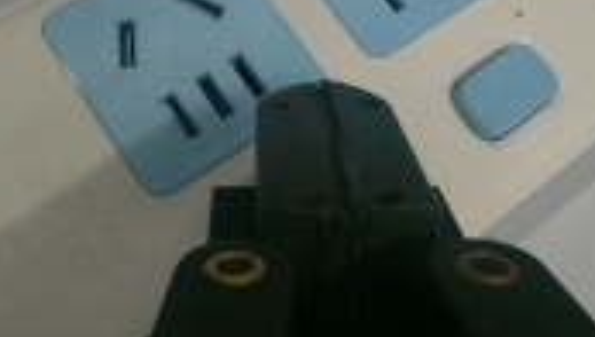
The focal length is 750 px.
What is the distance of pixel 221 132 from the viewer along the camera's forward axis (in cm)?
11.3

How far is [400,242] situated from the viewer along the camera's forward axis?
0.260ft

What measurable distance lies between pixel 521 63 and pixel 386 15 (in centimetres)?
2.4

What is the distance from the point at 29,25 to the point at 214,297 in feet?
0.206

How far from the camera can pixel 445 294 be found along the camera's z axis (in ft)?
0.233

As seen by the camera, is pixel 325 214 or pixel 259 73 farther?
pixel 259 73

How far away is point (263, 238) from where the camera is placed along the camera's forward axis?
80 mm

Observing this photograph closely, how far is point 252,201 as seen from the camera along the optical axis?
9.7cm

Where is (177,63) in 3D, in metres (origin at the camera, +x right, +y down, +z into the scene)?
(-0.019, -0.016, 0.114)

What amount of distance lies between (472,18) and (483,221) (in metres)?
0.035

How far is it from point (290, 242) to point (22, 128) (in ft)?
0.163

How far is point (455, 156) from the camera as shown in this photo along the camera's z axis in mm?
121

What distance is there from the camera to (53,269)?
0.103 m

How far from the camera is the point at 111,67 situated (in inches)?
4.37

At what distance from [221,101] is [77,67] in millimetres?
23

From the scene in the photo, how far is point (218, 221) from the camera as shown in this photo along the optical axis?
0.101m

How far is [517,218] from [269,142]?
0.082 meters

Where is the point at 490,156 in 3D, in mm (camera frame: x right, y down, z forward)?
(31, -2, 123)

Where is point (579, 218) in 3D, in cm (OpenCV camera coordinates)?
(5.7, 1.0, 15.7)
